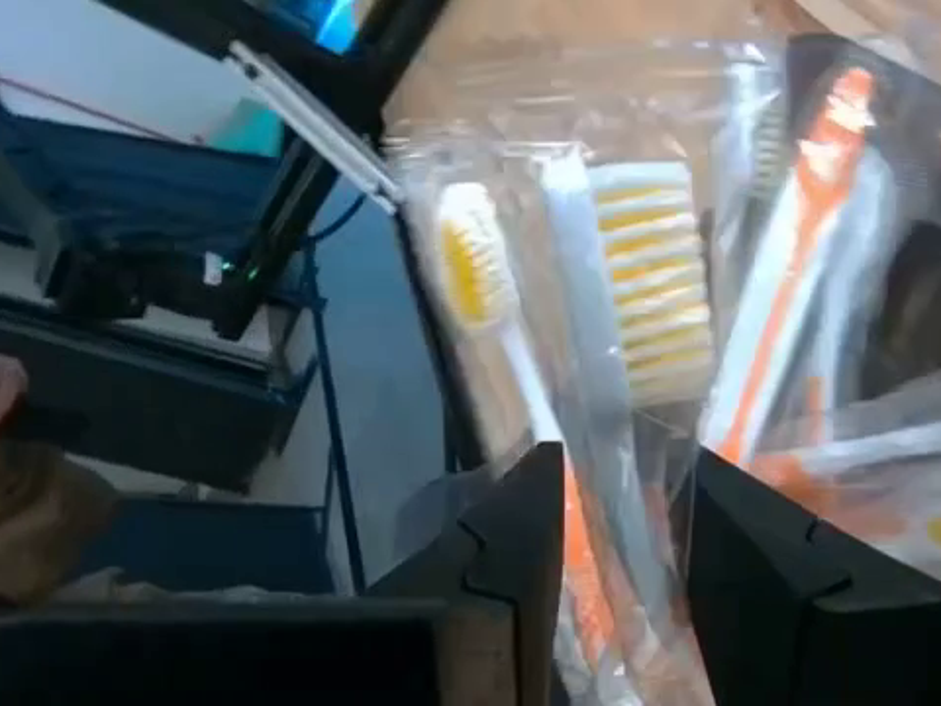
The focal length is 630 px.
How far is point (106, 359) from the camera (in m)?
2.29
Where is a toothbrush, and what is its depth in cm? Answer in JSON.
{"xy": [792, 255], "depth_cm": 12.6}
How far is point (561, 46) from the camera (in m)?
0.34
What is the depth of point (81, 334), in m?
2.29
